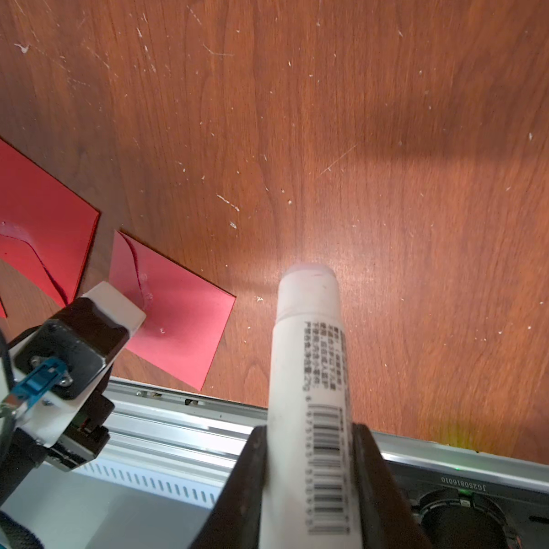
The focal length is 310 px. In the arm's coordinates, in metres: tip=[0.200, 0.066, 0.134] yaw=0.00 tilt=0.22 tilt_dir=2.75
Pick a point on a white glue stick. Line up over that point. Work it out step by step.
White glue stick: at (309, 494)
Where the gripper would land: (353, 278)
Gap right in the picture ≈ 0.004 m
Gap up in the picture ≈ 0.015 m, ignoring height (the point only appears below the landing spot because of the viewpoint)
Picture right, in the arm's axes = (cos(yaw), sin(yaw)) = (cos(0.00), sin(0.00)) = (1.000, 0.000)
Picture up, in the arm's axes = (-sin(yaw), cos(yaw)) = (0.000, 1.000)
Move = gap right * picture right + gap up * picture up = 0.004 * (1.000, 0.000) + 0.015 * (0.000, 1.000) = (0.004, 0.015) m
Target = tip + move = (0.200, 0.066) + (0.004, 0.015) = (0.204, 0.081) m
Distance to move = sqrt(0.004^2 + 0.015^2) = 0.016 m
Lined up before moving (within 0.02 m)? 0.016 < 0.02, so yes
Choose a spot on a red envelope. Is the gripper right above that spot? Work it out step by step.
Red envelope: at (187, 307)
Where the gripper would land: (353, 278)
Gap right in the picture ≈ -0.133 m
Gap up in the picture ≈ -0.038 m
Picture right, in the arm's axes = (cos(yaw), sin(yaw)) = (cos(0.00), sin(0.00)) = (1.000, 0.000)
Picture up, in the arm's axes = (-sin(yaw), cos(yaw)) = (0.000, 1.000)
Move = gap right * picture right + gap up * picture up = -0.133 * (1.000, 0.000) + (-0.038) * (0.000, 1.000) = (-0.133, -0.038) m
Target = tip + move = (0.200, 0.066) + (-0.133, -0.038) = (0.067, 0.028) m
Distance to move = sqrt((-0.133)^2 + (-0.038)^2) = 0.138 m
Lined up (within 0.02 m)? 0.138 >= 0.02, so no
